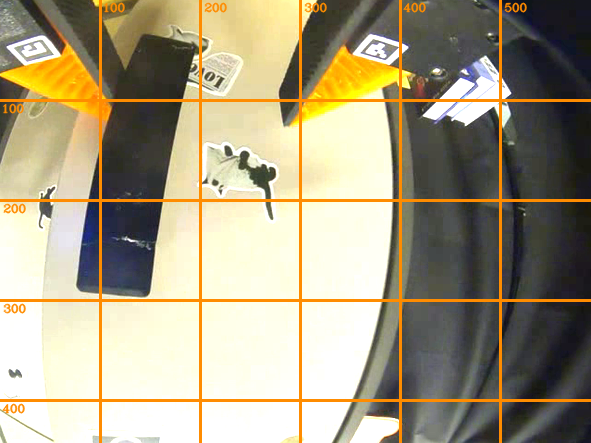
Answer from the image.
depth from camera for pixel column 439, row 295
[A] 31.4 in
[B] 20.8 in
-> B
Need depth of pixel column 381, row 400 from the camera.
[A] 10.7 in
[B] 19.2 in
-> B
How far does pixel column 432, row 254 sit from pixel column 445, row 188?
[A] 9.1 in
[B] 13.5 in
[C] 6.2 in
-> C
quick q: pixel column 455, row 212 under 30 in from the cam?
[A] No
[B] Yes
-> B
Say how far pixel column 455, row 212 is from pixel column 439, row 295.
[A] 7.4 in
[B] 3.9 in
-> A
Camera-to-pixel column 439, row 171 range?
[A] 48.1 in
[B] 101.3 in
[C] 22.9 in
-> C
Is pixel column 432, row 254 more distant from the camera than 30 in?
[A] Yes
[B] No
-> B
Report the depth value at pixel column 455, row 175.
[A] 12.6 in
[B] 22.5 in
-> B
